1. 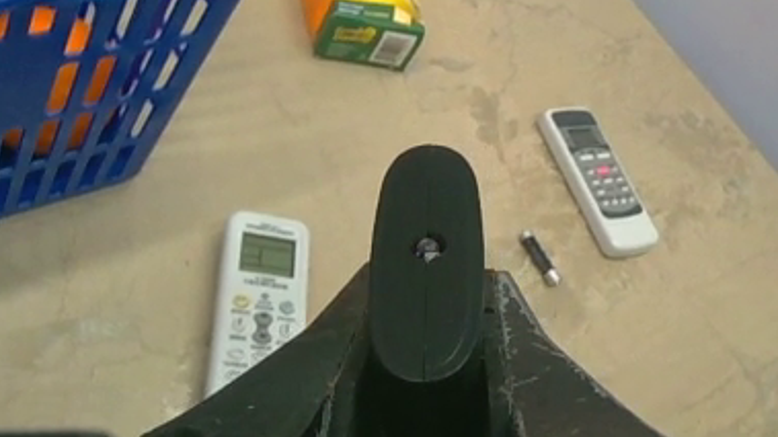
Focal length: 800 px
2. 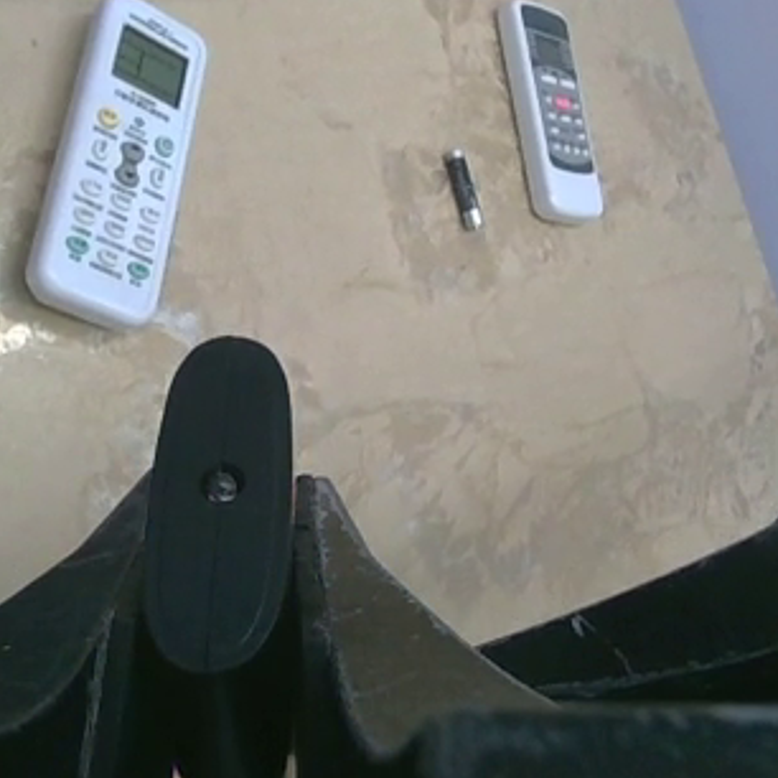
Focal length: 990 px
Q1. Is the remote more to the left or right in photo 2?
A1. left

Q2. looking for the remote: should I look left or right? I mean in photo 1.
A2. right

